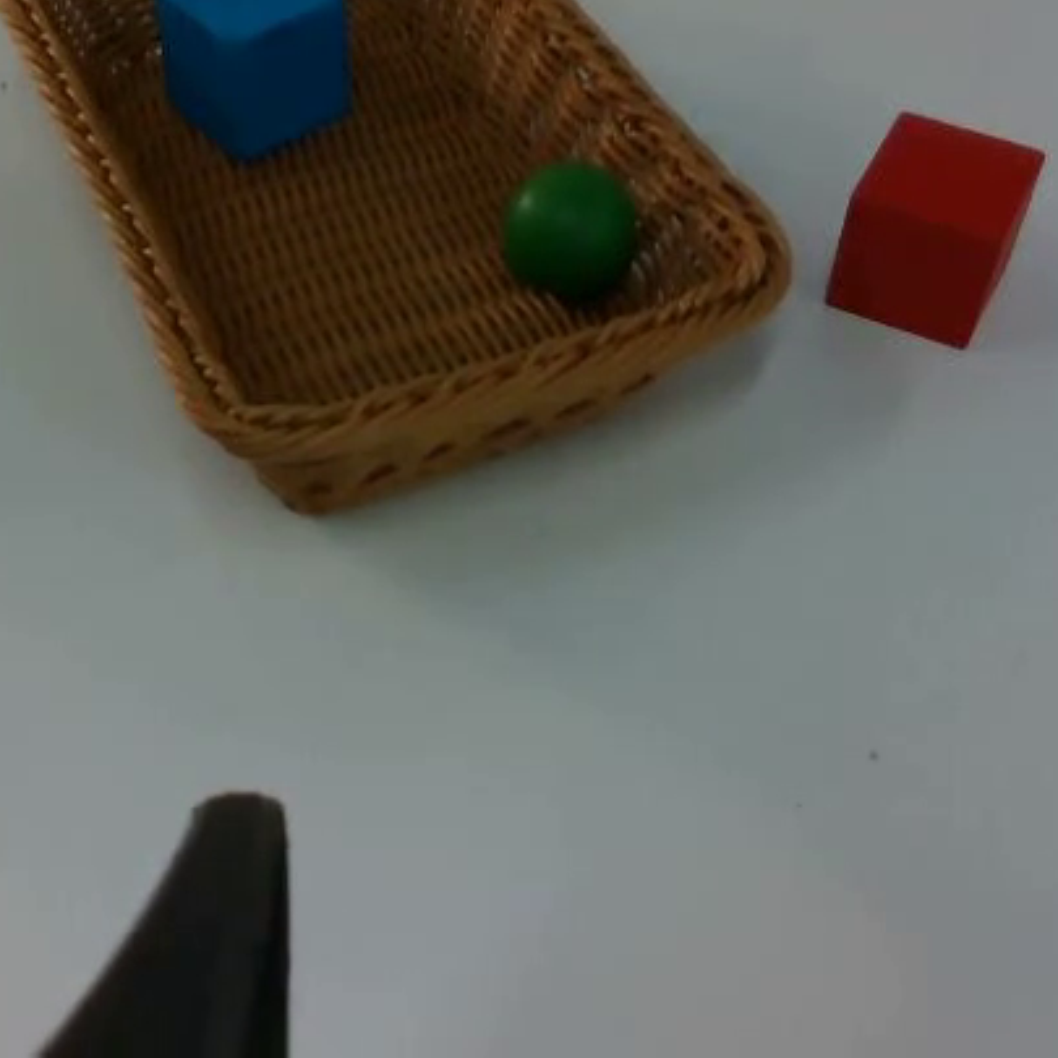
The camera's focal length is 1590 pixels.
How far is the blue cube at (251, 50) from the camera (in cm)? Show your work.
Physical size ≈ 7.3 cm
Edges: (169, 88), (345, 8)
Size in pixels = sqrt((345 - 169)^2 + (88 - 8)^2) = 193 px
Distance = focal length * physical size / size in pixels = 1590 * 7.3 / 193 = 60.1 cm
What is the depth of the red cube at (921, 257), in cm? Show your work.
Physical size ≈ 6.5 cm
Edges: (898, 328), (964, 129)
Size in pixels = sqrt((964 - 898)^2 + (328 - 129)^2) = 210 px
Distance = focal length * physical size / size in pixels = 1590 * 6.5 / 210 = 49.2 cm
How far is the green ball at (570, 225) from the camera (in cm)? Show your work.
Physical size ≈ 4.4 cm
Edges: (570, 163), (570, 301)
Size in pixels = 301 - 163 = 138 px
Distance = focal length * physical size / size in pixels = 1590 * 4.4 / 138 = 50.7 cm
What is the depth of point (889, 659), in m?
0.445
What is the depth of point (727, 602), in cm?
46.1
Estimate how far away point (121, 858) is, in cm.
41.6
